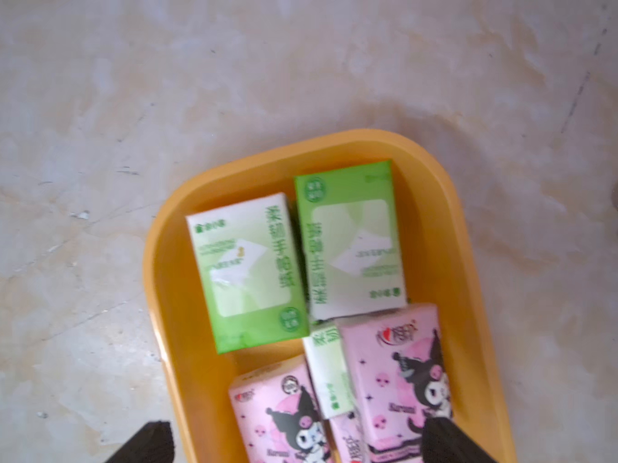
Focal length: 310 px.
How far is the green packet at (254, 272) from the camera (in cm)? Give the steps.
True size ~ 5.2 cm
Edge pixels: (202, 285), (298, 263)
Size in the image = sqrt((298 - 202)**2 + (285 - 263)**2) = 98 px
Depth = focal length * true size / size in the image = 310 * 5.2 / 98 = 16.4 cm
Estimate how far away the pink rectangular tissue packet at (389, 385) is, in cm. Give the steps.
True size ~ 4.9 cm
Edge pixels: (356, 393), (444, 372)
Size in the image = sqrt((444 - 356)**2 + (393 - 372)**2) = 90 px
Depth = focal length * true size / size in the image = 310 * 4.9 / 90 = 16.9 cm
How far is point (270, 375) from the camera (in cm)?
19.7
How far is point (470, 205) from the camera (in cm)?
21.6
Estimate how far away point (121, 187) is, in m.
0.221
